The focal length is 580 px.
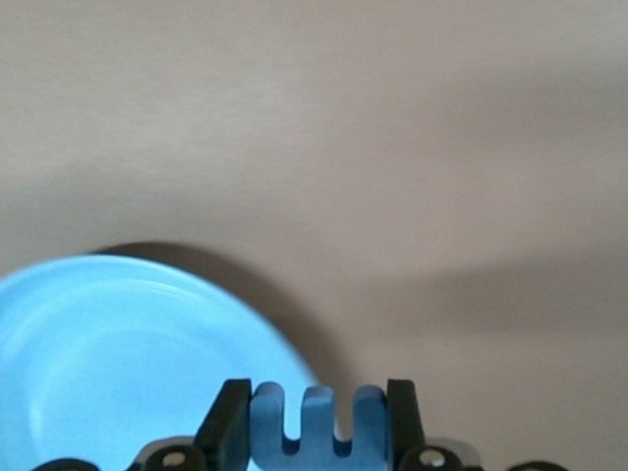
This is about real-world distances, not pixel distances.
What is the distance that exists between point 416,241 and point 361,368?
0.07 metres

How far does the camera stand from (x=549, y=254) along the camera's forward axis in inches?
9.47

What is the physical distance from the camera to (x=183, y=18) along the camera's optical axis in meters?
0.25

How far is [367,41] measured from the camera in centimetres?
23.7

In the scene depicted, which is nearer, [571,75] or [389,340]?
[571,75]

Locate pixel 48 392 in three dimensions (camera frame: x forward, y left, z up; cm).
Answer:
(29.5, 13.0, -7.7)

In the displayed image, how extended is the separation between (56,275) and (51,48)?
0.335 feet

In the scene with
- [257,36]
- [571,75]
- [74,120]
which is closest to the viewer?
[571,75]

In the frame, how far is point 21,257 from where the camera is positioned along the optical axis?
11.37 inches

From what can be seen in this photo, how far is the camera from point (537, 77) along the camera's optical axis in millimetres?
227

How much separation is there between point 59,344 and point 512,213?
22.0 cm

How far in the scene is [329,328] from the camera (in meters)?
0.27

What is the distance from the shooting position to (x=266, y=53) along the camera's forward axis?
24.6cm

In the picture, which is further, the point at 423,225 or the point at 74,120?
the point at 74,120

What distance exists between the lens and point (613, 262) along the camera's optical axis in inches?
9.29

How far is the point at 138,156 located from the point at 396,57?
0.12 meters

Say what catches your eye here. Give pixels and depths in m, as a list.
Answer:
- sky blue plate (63,388): 0.293 m
- blue foam letter (317,452): 0.151 m

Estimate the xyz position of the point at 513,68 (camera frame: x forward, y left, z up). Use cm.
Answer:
(22.8, -8.1, 6.8)
